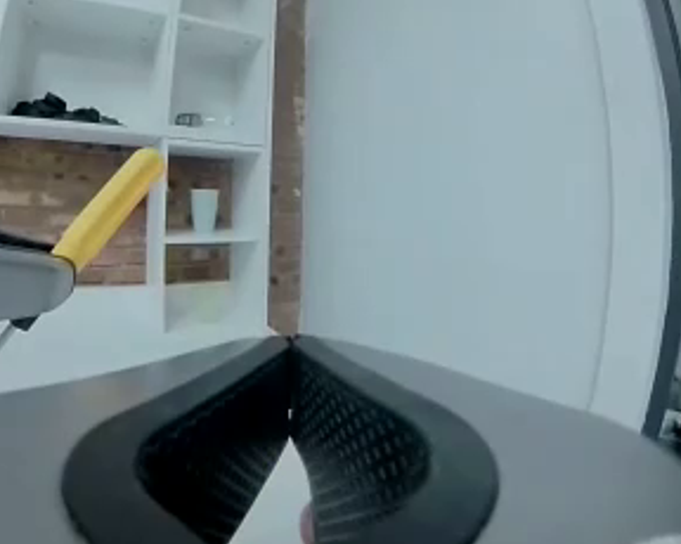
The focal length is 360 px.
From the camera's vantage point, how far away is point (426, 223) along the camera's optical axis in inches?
37.09

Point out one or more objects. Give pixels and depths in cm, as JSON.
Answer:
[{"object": "screwdriver", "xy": [109, 206], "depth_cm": 15.2}]

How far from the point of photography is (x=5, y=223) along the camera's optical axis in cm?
80.9

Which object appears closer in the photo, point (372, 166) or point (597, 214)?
point (597, 214)

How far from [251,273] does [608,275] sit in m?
0.868

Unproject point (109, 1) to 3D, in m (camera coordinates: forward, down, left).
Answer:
(0.593, -0.630, 0.561)

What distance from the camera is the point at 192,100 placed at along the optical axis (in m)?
0.983

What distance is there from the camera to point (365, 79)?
103.2 cm

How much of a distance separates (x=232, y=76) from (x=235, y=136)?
1.114 ft

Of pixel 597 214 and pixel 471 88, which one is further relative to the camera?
pixel 471 88

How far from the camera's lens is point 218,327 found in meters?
0.956

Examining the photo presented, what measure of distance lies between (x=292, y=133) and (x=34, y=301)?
1312 mm

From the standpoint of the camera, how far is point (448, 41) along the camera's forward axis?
779 millimetres

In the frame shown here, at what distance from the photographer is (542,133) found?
664 mm

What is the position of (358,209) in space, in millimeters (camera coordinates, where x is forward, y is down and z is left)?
(1143, -198, -59)

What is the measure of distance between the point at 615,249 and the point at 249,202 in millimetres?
900

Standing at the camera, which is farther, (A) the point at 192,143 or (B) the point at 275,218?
(B) the point at 275,218

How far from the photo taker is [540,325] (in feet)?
2.435
